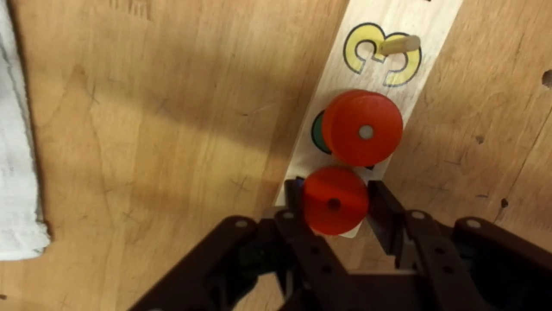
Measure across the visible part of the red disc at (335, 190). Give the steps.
Actual size ≈ 3.6 cm
Edge pixels: (335, 165), (335, 235)
Size in pixels = 235 - 165 = 70 px
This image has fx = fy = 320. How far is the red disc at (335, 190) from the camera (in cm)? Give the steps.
Distance from the camera = focal length × actual size / size in pixels = 320 × 3.6 / 70 = 16.5 cm
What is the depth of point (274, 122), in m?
0.183
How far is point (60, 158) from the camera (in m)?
0.187
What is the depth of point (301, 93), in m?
0.179
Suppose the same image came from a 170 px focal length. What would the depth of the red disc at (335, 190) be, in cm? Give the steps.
Distance from the camera = focal length × actual size / size in pixels = 170 × 3.6 / 70 = 8.7 cm
